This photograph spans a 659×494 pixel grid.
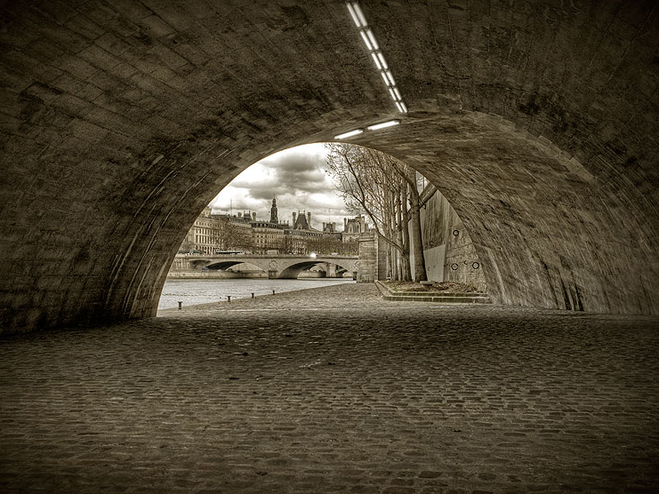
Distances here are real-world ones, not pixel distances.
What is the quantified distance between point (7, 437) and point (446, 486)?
329 centimetres

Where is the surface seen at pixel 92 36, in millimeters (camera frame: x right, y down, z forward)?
(-2693, -2385, 5755)

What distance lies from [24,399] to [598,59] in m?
7.21

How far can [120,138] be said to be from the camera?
8679 mm

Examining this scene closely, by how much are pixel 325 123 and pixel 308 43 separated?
13.9ft

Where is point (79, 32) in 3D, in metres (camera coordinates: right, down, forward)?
(-2.76, -2.37, 5.61)

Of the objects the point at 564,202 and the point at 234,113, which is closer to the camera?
the point at 234,113

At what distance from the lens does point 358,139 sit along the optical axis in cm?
1419

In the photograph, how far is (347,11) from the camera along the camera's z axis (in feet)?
20.6

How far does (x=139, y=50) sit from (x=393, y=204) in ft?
86.3

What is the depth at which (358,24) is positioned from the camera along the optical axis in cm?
664

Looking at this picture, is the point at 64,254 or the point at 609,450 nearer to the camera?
the point at 609,450

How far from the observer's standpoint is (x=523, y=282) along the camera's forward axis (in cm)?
1795

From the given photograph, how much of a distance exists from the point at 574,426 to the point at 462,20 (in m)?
4.67

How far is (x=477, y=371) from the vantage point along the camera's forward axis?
643cm

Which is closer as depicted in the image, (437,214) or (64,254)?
(64,254)

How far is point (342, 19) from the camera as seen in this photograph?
21.4 feet

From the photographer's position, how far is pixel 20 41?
5.47 meters

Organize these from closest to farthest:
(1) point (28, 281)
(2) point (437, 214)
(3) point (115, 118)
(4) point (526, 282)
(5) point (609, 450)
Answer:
(5) point (609, 450), (3) point (115, 118), (1) point (28, 281), (4) point (526, 282), (2) point (437, 214)

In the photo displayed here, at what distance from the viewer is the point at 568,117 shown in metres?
7.96

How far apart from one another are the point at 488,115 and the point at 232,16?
18.0 ft

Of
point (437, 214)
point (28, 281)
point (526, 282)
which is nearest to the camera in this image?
point (28, 281)

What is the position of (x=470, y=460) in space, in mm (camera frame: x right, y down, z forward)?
(959, 1460, 3494)
